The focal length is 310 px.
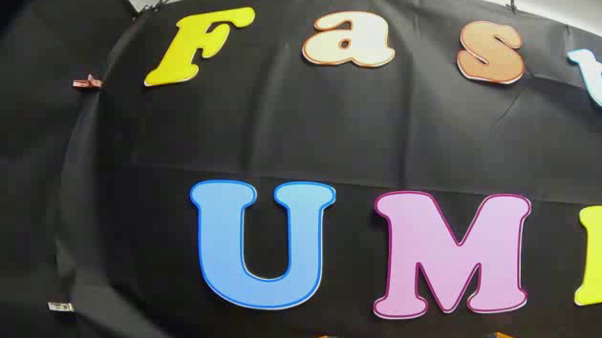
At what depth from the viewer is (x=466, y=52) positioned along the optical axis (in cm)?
76.6

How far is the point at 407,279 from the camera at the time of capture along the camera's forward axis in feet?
1.909

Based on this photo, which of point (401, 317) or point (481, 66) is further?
point (481, 66)

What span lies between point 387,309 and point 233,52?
855mm

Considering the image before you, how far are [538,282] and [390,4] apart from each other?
1031 millimetres

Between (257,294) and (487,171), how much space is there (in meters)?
0.625

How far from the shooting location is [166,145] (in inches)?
30.32

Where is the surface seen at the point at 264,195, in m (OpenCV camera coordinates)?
(-0.083, 0.063, 0.684)

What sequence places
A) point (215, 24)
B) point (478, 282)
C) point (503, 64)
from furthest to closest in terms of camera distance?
1. point (215, 24)
2. point (503, 64)
3. point (478, 282)

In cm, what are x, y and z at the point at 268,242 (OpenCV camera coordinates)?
(-7.8, 17.6, 65.9)

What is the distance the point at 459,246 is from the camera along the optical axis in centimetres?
57.8

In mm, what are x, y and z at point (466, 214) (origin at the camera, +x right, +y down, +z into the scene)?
(359, 112, 603)

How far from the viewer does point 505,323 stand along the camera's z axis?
51.8 cm

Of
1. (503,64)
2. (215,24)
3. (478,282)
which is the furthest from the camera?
(215,24)

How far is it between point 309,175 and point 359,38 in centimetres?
47.7

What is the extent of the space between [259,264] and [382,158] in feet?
1.259

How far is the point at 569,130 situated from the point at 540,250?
1.403 ft

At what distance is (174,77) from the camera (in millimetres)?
838

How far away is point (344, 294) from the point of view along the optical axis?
60.6cm

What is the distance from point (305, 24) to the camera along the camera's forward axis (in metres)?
0.852

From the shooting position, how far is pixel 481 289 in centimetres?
54.6

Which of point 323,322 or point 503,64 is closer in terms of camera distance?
point 323,322

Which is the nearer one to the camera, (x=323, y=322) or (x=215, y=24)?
(x=323, y=322)
